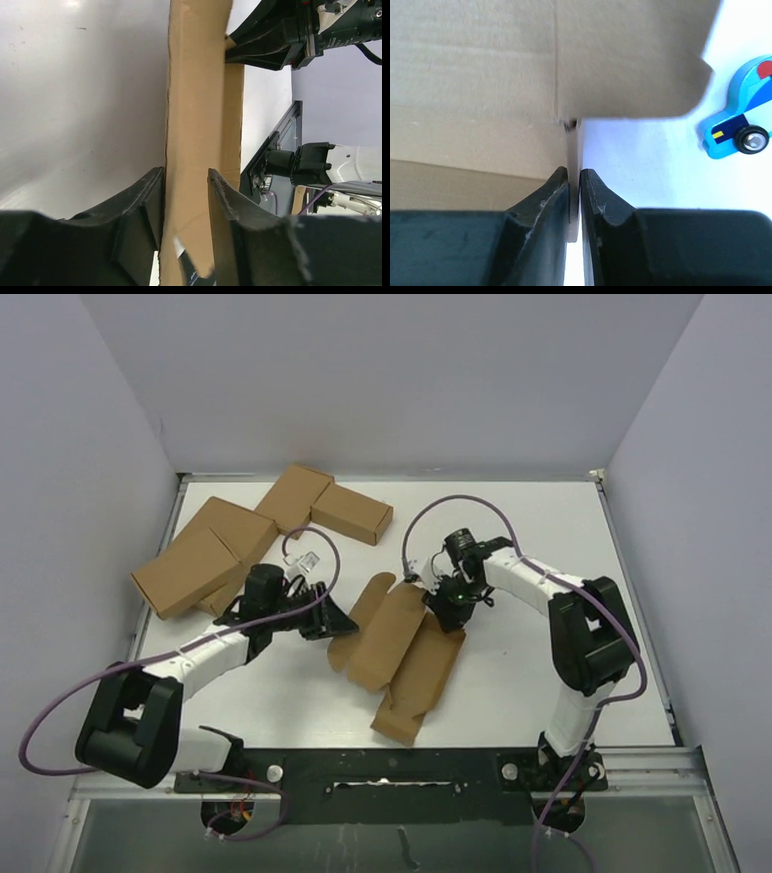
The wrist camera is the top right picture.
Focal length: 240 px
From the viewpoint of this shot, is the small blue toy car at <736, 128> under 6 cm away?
no
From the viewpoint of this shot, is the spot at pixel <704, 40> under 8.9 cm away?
no
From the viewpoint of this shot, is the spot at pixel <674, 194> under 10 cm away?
no
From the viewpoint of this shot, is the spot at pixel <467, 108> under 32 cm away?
yes
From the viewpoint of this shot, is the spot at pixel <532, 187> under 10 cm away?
no
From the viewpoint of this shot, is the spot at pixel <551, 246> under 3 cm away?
no
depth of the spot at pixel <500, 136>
Approximately 17.2 cm.
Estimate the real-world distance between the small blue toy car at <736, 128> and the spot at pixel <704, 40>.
The distance is about 5.1 cm.
